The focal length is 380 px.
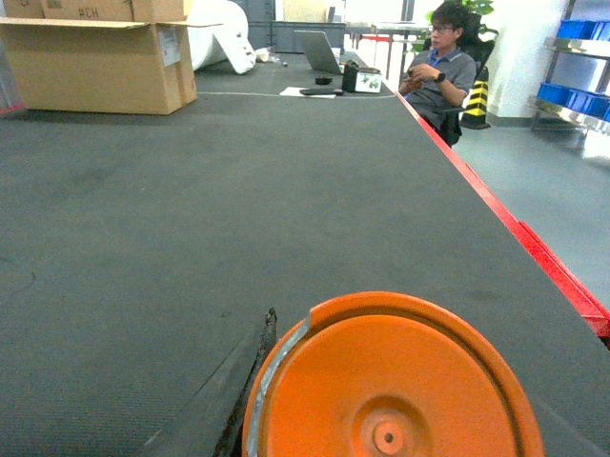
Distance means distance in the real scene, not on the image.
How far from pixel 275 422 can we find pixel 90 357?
0.377 m

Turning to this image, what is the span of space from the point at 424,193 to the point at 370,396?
0.700 meters

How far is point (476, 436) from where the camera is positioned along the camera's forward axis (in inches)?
2.52

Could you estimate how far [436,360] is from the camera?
65 millimetres

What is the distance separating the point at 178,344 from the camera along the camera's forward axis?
1.256 feet

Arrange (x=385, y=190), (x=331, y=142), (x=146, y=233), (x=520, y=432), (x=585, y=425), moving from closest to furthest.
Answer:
(x=520, y=432) → (x=585, y=425) → (x=146, y=233) → (x=385, y=190) → (x=331, y=142)

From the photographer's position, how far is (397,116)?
121.3cm

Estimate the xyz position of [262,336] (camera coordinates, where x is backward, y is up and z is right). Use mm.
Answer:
(-72, -19, -9)

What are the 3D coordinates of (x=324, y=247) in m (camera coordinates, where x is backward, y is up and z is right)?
(-0.550, -0.014, 0.017)

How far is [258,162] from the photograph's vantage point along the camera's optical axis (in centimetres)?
84.4

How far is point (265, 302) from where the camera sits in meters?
0.440

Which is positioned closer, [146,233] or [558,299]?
[558,299]

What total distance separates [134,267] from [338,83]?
4.868 ft

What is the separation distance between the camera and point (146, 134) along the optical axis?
100.1 cm

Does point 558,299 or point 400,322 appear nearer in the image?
point 400,322

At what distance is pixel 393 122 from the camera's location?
3.785 ft

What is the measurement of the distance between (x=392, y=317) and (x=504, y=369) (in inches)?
0.83

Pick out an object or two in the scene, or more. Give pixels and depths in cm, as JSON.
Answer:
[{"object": "laptop", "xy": [319, 49], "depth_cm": 194.1}, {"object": "orange cap", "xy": [391, 390], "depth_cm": 6.4}]
